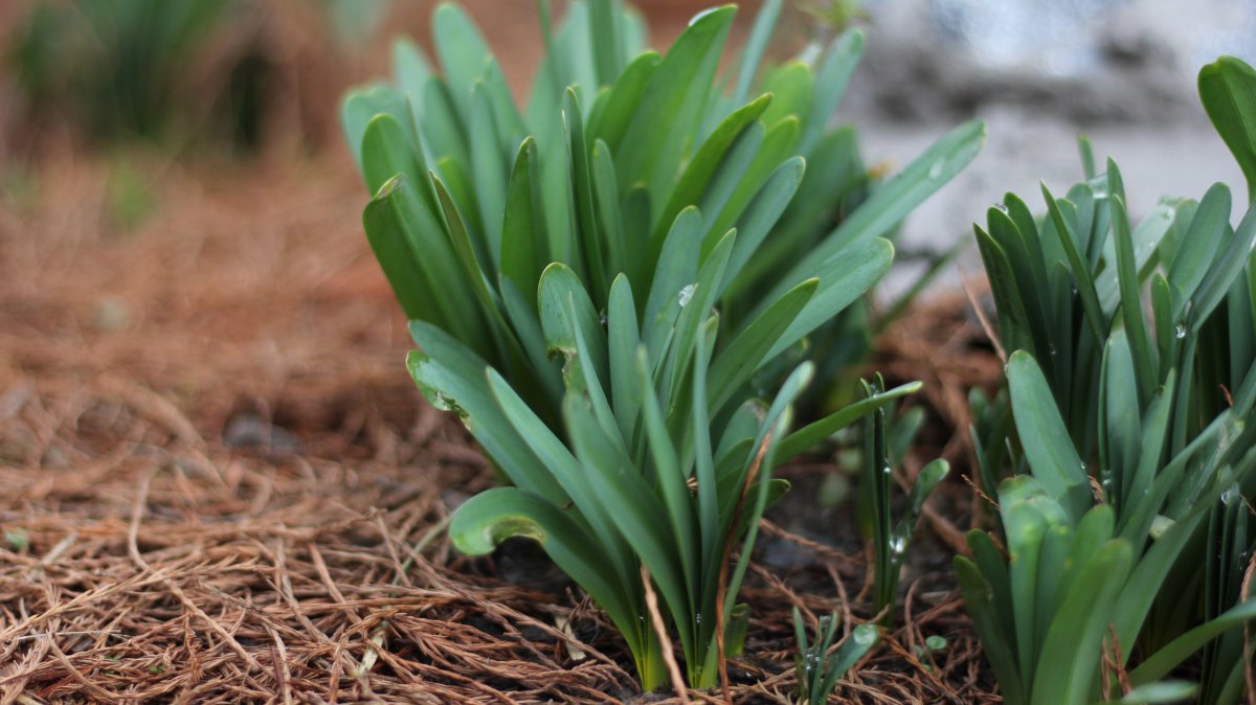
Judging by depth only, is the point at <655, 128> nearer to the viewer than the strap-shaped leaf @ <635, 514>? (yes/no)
No.

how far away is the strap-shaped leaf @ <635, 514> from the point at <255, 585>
About 203 mm.

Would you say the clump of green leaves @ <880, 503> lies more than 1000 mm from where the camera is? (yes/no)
No.

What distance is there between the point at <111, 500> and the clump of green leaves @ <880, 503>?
About 376 mm.

